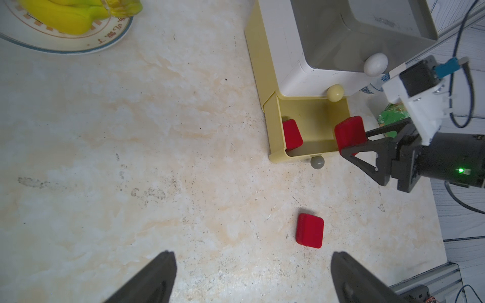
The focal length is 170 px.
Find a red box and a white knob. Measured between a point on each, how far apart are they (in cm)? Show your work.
Red box: pixel (310, 223), depth ≈ 34.1 cm
White knob: pixel (376, 62), depth ≈ 23.7 cm
Gap in the image plane ≈ 25.4 cm
Depth gap = 34.1 - 23.7 = 10.4 cm
Straight-line distance = √(gap in the image plane² + depth gap²) = √(25.4² + 10.4²) = 27.4 cm
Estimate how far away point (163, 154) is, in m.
0.28
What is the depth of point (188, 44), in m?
0.33
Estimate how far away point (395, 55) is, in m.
0.25
